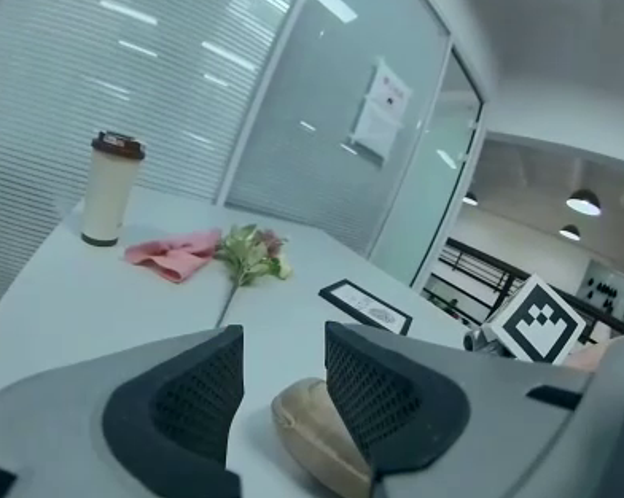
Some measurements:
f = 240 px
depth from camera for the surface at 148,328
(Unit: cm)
24 centimetres
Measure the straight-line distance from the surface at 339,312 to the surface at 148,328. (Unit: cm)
36 centimetres
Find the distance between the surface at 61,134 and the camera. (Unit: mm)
458 millimetres
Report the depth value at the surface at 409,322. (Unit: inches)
22 inches
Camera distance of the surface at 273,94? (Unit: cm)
81 centimetres
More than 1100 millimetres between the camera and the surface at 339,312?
No
